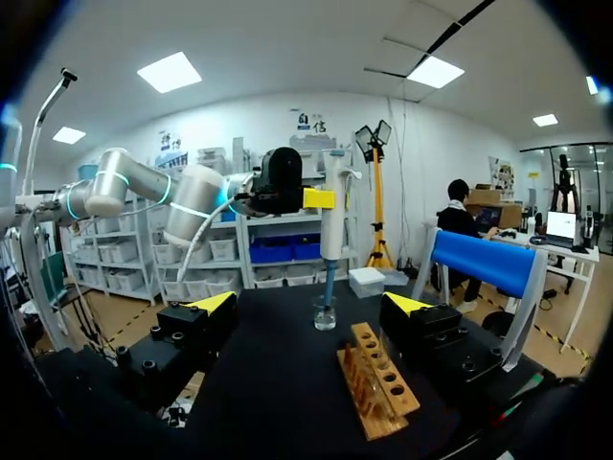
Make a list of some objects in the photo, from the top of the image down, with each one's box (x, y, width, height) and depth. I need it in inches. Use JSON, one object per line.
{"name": "white storage bin", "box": [148, 205, 22, 25], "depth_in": 67.7}
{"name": "blue storage bin", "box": [292, 234, 29, 26], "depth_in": 75.4}
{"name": "white storage bin", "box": [209, 236, 29, 26], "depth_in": 77.0}
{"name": "blue storage bin", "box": [249, 237, 44, 27], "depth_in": 75.1}
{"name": "white storage bin", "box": [153, 243, 29, 21], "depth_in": 71.4}
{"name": "white storage bin", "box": [285, 264, 29, 23], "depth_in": 85.1}
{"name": "white storage bin", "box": [349, 267, 36, 31], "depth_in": 26.0}
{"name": "white storage bin", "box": [255, 268, 29, 20], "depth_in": 84.4}
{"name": "white storage bin", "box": [205, 270, 35, 26], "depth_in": 76.5}
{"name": "white storage bin", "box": [184, 270, 26, 30], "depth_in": 74.1}
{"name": "white storage bin", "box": [162, 270, 27, 31], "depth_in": 72.6}

